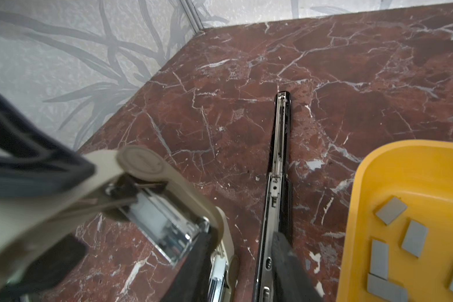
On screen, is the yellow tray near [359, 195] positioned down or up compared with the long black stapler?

down

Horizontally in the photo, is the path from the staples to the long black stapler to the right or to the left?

left

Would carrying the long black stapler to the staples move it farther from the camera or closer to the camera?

closer

